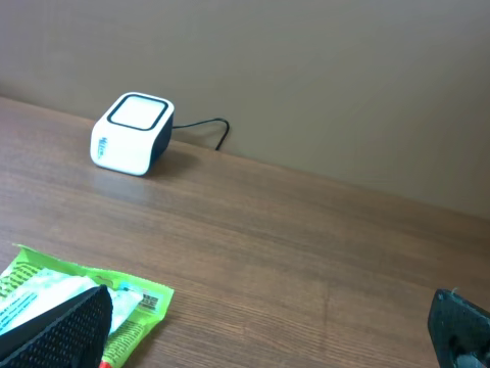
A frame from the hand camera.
how much do we shift the wrist sideways to center the fingers on the larger green snack pouch
Use inches. Number only. Count right as positive.
Answer:
-7.2
Determine if the end effector, advanced 10 inches along its pointing direction, would still be short of the larger green snack pouch.
Answer:
No.
